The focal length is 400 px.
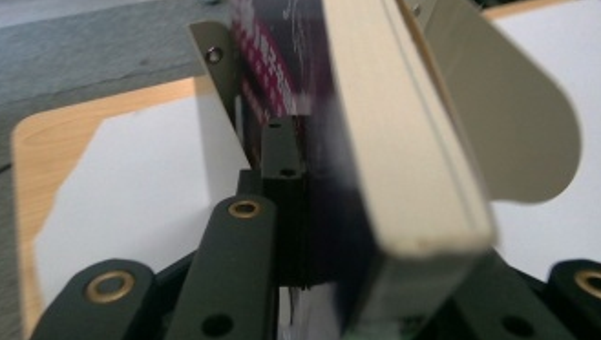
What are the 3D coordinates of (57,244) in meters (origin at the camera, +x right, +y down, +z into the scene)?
(-0.185, 0.056, 0.295)

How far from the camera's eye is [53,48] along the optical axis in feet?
4.332

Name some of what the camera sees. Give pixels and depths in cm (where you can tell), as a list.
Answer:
- rack (505, 108): 22.1 cm
- book (377, 117)

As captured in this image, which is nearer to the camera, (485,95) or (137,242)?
(485,95)

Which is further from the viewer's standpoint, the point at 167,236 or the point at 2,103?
the point at 2,103

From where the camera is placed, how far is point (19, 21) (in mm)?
1381

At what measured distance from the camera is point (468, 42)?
0.769ft

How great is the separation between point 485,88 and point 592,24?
1.484 ft

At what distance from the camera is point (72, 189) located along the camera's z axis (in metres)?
0.323

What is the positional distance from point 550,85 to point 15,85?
1.466 metres

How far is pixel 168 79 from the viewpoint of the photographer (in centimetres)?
129.5

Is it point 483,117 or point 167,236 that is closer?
point 483,117

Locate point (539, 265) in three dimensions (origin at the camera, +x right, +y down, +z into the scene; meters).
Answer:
(0.192, 0.077, 0.325)

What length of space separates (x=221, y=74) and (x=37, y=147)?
9.73 inches

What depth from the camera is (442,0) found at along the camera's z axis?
0.790 ft

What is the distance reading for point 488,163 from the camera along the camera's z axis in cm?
24.0

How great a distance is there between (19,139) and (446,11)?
0.378 metres

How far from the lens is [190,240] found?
0.308 m
